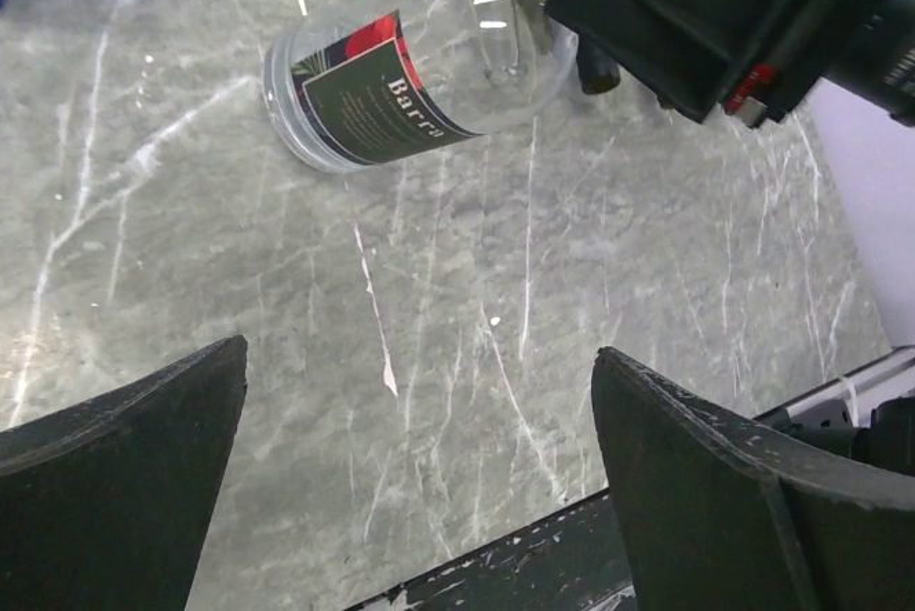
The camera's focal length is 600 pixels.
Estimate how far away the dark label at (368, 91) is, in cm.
28.4
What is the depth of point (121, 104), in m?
0.322
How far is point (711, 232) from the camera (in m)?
0.548
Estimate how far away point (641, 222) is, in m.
0.503
